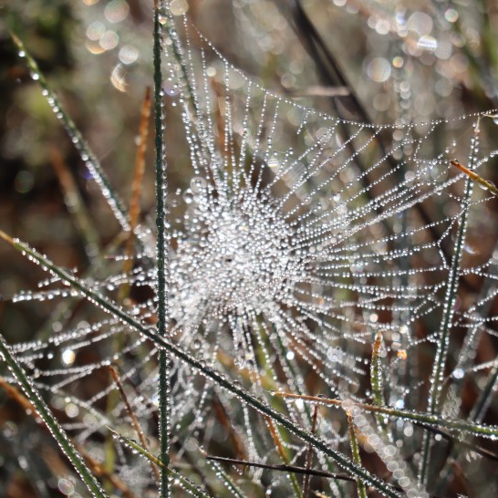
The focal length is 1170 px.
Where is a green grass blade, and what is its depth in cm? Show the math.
Position in the image: (448, 316)
Edges: (420, 481), (478, 119)
Size in the image = sqrt((478 - 420)**2 + (481 - 119)**2) = 367 px
Actual size ~ 7.0 cm
Depth = focal length * actual size / size in the image = 1170 * 7.0 / 367 = 22.3 cm
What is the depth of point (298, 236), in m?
0.310
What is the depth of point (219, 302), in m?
0.299
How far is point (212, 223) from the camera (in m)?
0.302
